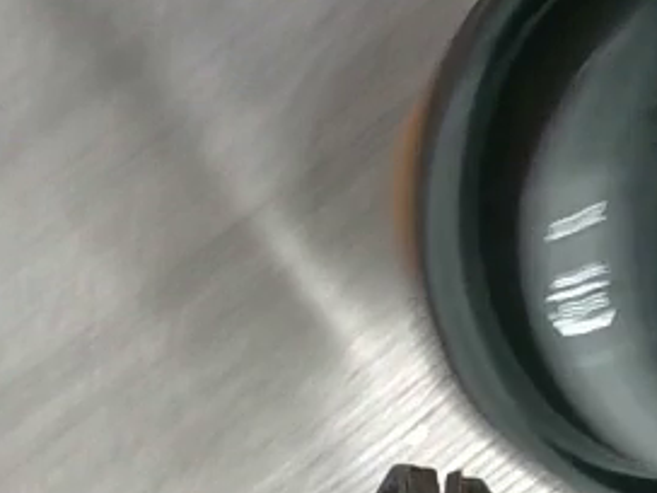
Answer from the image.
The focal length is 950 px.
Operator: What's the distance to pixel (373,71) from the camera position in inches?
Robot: 7.9 inches
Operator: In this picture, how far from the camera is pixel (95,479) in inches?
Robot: 7.9 inches
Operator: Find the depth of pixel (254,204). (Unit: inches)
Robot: 7.9 inches
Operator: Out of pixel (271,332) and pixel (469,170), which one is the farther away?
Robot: pixel (271,332)
